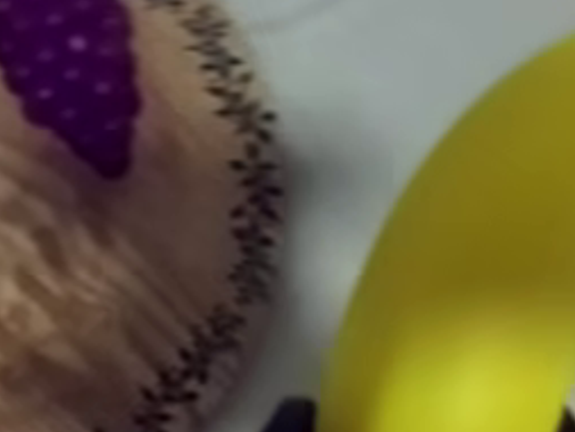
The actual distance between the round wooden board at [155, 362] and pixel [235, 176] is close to 9.3 cm.
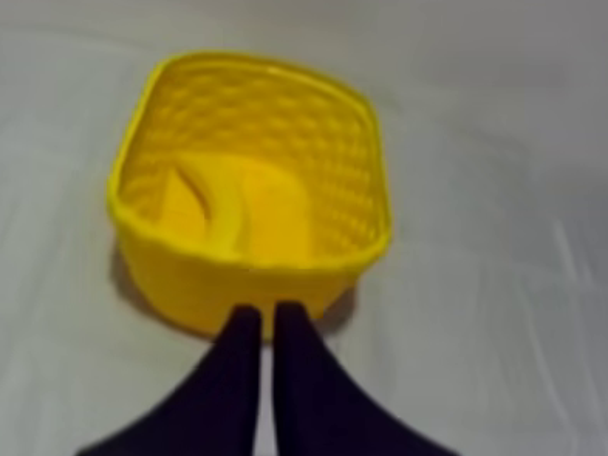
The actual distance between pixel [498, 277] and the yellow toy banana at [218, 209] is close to 25.8 cm.
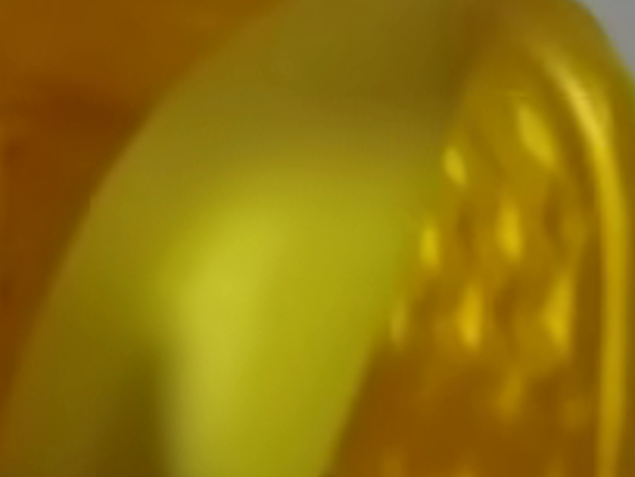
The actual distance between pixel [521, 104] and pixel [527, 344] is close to 4.1 cm.
